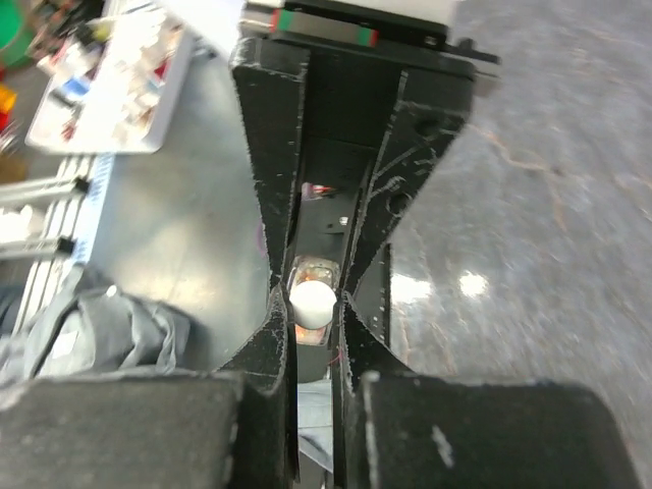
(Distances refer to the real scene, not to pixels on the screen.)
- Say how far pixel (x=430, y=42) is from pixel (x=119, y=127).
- ~649mm
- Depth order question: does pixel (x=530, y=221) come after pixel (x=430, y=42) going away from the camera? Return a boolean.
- true
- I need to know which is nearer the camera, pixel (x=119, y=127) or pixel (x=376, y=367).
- pixel (x=376, y=367)
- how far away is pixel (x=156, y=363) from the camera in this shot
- ~485mm
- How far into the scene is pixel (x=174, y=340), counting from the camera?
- ~486mm
